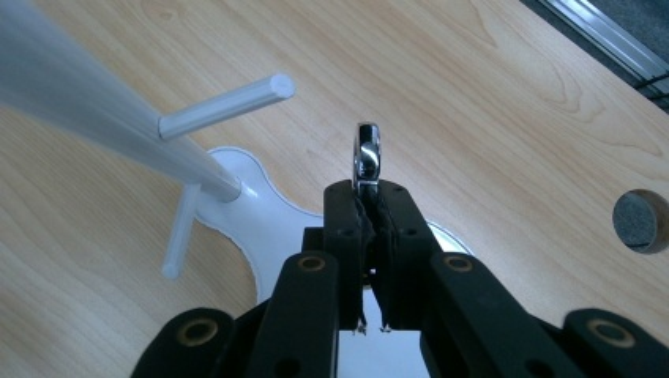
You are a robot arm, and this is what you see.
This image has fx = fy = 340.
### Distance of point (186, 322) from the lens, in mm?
58mm

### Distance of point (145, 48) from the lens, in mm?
262mm

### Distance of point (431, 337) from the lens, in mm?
73mm

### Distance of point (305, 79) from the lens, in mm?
264mm

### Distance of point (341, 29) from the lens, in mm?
271mm

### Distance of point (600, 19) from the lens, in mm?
956mm

